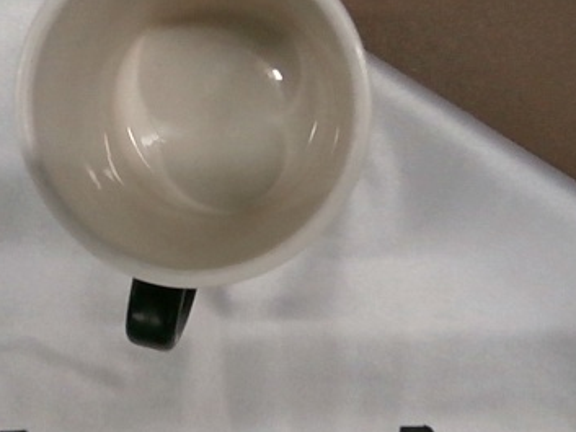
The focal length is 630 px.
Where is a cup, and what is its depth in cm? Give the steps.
Location: (194, 87)
Edges: (47, 201), (348, 17)
Apparent size = sqrt((348 - 47)^2 + (201 - 17)^2) = 353 px
Actual size: about 12.4 cm
Depth = focal length * actual size / apparent size = 630 * 12.4 / 353 = 22.1 cm
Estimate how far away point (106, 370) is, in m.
0.259
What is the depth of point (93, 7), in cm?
21.8
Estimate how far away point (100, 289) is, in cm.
25.5
